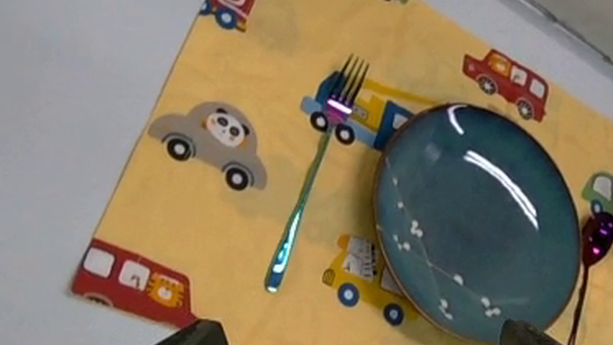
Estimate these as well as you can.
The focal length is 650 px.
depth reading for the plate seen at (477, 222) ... 56.9 cm
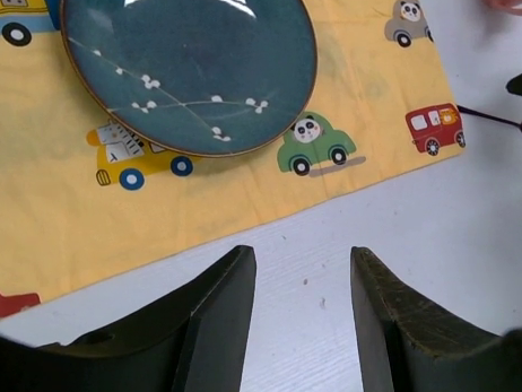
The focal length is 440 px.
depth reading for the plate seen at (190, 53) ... 38.5 cm
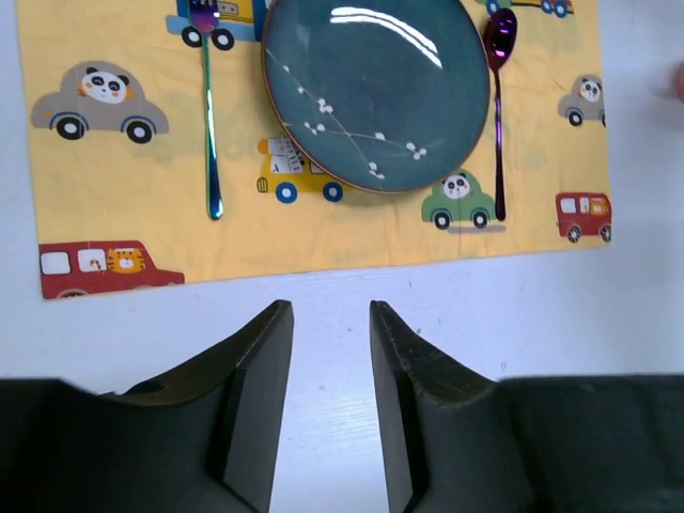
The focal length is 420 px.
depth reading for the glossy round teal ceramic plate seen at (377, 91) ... 37.9 cm
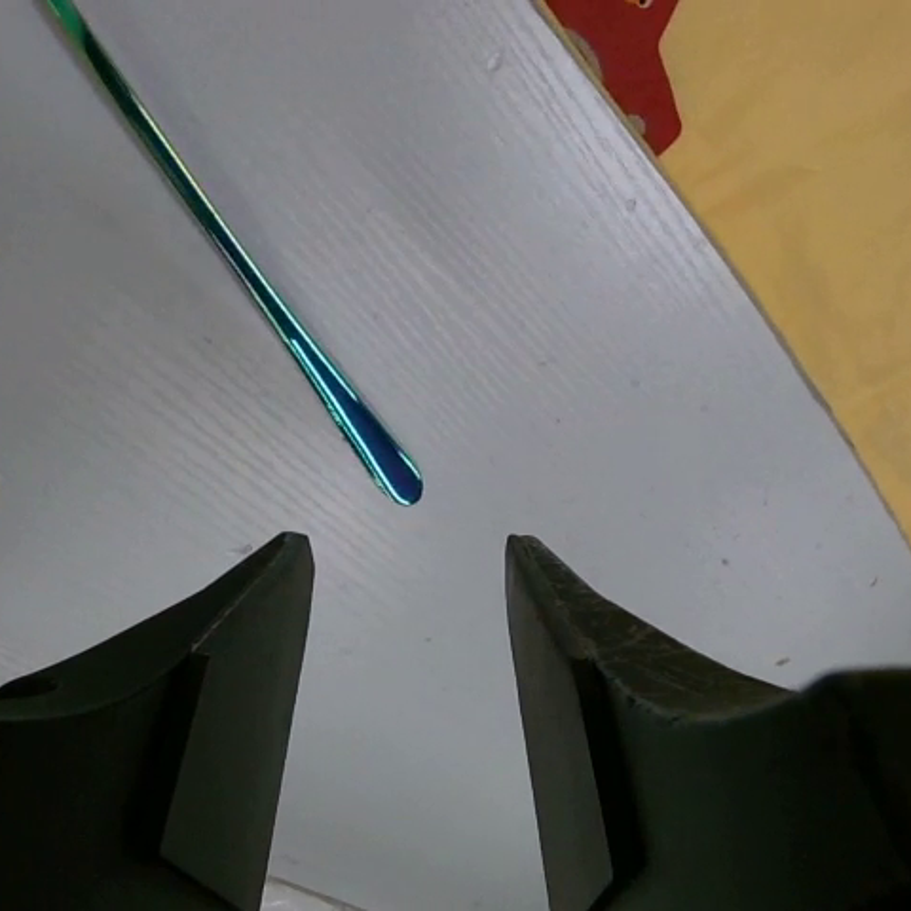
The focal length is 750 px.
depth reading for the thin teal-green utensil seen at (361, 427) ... 19.9 cm
